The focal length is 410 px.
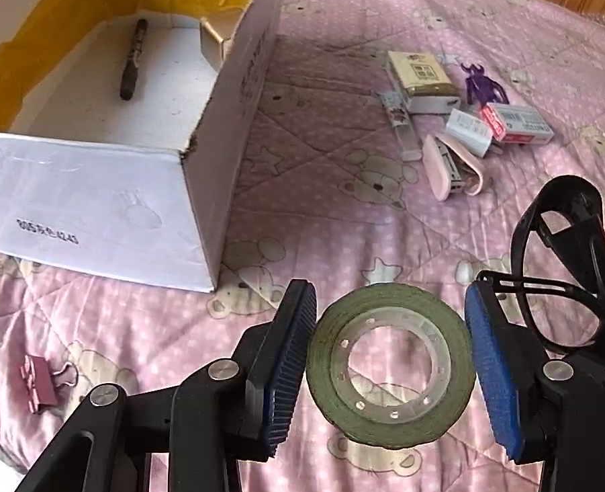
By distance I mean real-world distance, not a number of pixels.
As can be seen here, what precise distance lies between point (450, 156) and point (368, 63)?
0.16 m

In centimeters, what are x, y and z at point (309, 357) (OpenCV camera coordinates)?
(0.1, 3.3, 12.1)

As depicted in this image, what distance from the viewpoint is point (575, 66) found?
45.2 centimetres

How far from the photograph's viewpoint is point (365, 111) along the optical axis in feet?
1.17

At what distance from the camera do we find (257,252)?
10.83 inches

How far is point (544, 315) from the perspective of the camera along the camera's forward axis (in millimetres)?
255

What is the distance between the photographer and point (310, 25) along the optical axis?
1.420ft

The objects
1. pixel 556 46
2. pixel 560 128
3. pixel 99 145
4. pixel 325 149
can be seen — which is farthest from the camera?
pixel 556 46

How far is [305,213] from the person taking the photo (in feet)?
0.97

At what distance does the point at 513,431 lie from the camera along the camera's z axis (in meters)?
0.07

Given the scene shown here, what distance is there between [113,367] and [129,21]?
14.91 inches

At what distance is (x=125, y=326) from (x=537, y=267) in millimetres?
289

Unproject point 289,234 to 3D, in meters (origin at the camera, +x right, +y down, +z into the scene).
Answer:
(-0.009, -0.008, 0.285)

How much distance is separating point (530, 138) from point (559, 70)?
22.2cm

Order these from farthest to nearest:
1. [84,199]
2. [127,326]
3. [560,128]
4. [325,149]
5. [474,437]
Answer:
1. [560,128]
2. [325,149]
3. [127,326]
4. [474,437]
5. [84,199]

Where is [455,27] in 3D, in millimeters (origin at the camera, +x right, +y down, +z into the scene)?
(188, -278, 449)

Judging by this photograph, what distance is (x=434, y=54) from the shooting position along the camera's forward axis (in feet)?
1.35

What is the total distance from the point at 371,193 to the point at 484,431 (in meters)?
0.19

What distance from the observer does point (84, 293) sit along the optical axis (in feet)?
0.82

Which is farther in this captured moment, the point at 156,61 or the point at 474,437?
the point at 156,61

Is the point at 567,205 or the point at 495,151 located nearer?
the point at 567,205

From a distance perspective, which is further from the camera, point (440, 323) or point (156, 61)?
point (156, 61)

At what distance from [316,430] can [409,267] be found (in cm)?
12.5
